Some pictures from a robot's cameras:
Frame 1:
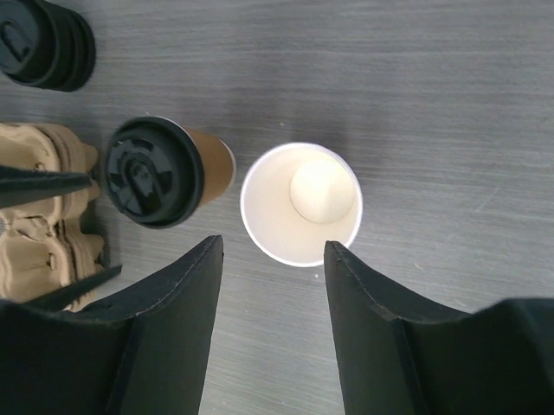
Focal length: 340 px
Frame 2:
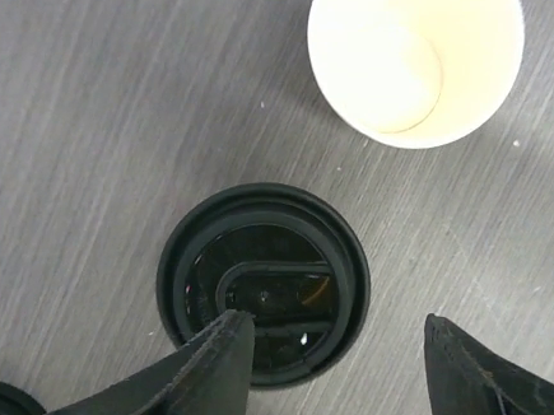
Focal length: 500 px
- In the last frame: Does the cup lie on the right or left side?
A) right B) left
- A) right
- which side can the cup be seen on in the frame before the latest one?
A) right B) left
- B) left
